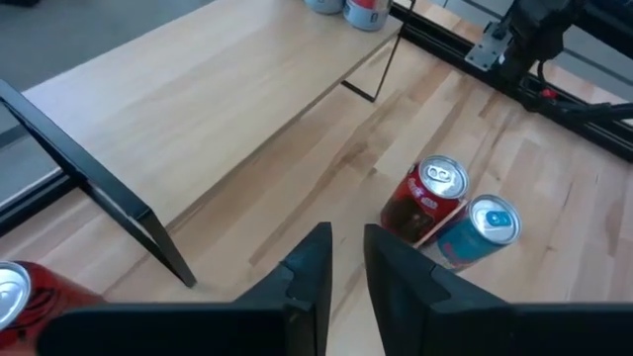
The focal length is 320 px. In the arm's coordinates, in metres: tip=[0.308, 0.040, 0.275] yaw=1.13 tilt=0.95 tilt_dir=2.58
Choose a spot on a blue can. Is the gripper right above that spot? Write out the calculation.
Blue can: at (471, 236)
Spot straight below the gripper: (285, 343)
Gap right in the image ≈ 0.162 m
Gap up in the image ≈ 0.080 m
Image right, in the arm's axes = (cos(yaw), sin(yaw)) = (cos(1.13), sin(1.13)) = (0.427, 0.904)
Image up, in the arm's axes = (-sin(yaw), cos(yaw)) = (-0.904, 0.427)
Move = gap right × image right + gap up × image up = 0.162 × (0.427, 0.904) + 0.080 × (-0.904, 0.427) = (-0.003, 0.181) m
Target = tip + move = (0.308, 0.040) + (-0.003, 0.181) = (0.305, 0.221) m
Distance to move = √((-0.003)² + 0.181²) = 0.181 m
Lined up (within 0.02 m)? 0.181 ≥ 0.02, so no
